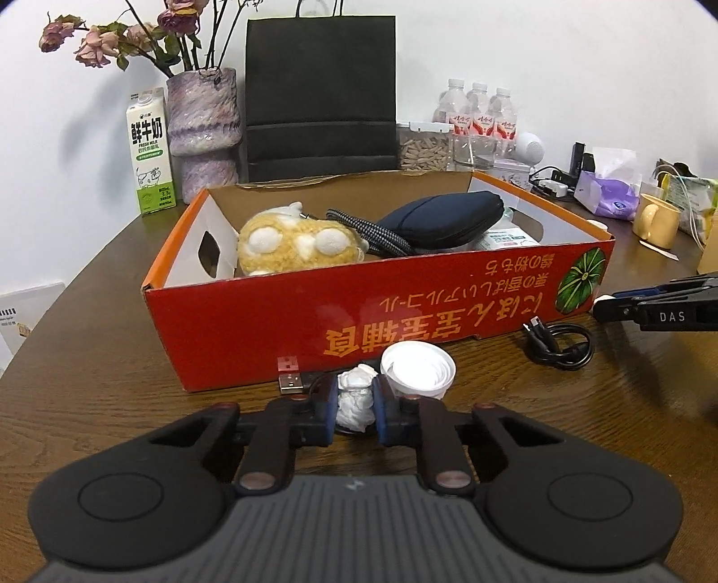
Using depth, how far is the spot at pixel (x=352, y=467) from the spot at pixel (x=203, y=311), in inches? 4.0
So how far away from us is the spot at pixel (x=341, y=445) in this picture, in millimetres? 154
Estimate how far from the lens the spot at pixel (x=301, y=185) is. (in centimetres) 34.9
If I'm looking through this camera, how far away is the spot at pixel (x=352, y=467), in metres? 0.144
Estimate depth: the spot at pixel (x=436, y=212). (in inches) 10.1
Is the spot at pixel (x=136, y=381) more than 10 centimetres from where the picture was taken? Yes.
